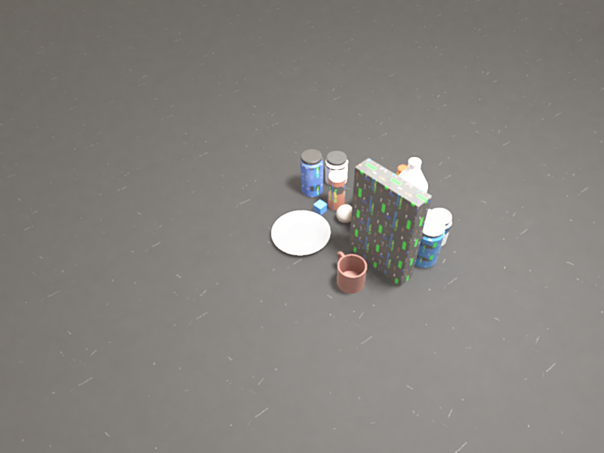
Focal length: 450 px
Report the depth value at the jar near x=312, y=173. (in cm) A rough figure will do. 141 cm
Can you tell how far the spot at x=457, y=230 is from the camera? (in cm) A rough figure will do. 138 cm
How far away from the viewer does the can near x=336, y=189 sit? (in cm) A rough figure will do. 138 cm
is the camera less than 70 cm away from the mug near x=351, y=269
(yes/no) No
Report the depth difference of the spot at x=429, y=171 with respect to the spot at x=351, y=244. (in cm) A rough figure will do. 24 cm
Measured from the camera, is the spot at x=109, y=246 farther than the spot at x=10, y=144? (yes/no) No
